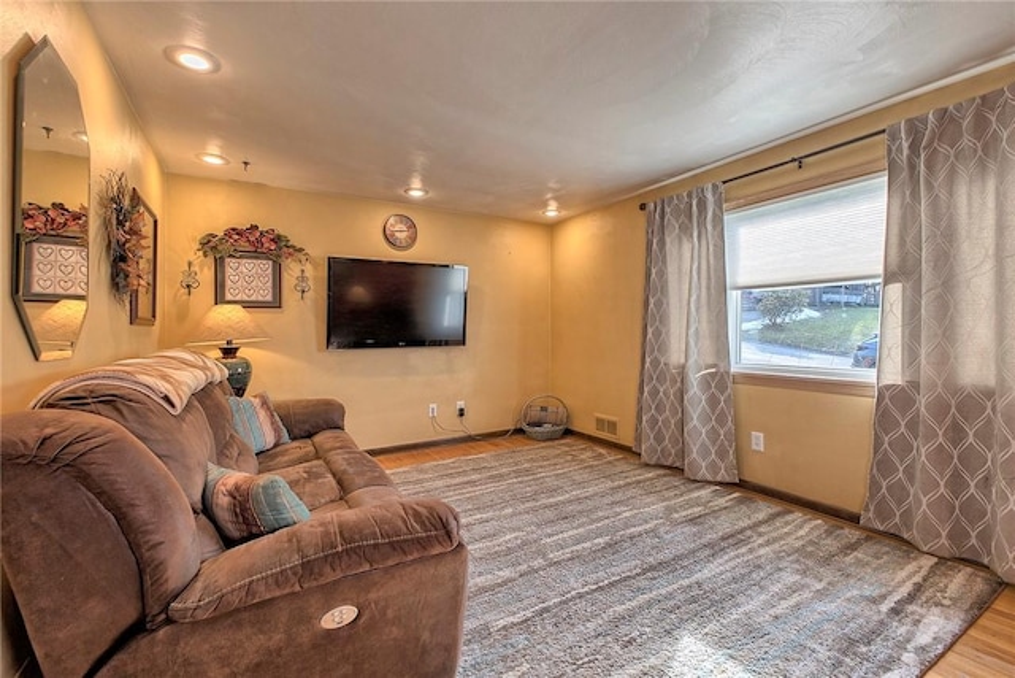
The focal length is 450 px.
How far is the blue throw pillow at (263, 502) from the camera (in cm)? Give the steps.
Edge pixels: (204, 508), (309, 509)
True size ~ 29.6 cm
Size in pixels = sqrt((309 - 204)**2 + (509 - 508)**2) = 105 px
Distance = focal length * true size / size in pixels = 450 * 29.6 / 105 = 126.9 cm
